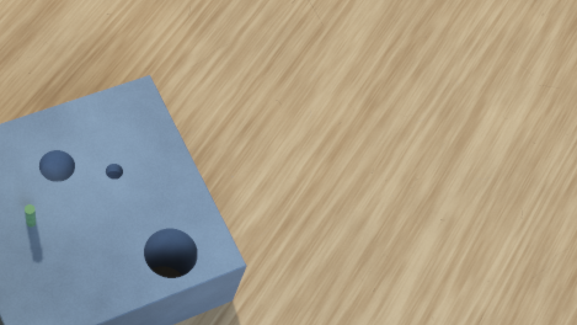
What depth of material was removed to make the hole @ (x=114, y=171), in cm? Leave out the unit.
0.7
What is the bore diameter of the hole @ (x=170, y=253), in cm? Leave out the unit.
2.4
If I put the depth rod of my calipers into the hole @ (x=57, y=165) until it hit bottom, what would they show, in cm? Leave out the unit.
0.9
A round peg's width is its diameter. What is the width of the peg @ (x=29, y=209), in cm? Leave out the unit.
0.4
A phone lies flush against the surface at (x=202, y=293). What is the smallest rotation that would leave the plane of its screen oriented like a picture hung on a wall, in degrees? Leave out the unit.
0
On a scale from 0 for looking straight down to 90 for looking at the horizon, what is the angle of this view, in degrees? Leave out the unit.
30
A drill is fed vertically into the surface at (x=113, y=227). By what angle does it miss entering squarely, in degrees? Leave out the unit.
0
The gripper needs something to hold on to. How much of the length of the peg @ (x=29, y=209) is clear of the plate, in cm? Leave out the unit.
1.3
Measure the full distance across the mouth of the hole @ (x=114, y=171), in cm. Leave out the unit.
0.8
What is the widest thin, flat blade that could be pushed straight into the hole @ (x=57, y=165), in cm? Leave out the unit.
1.6
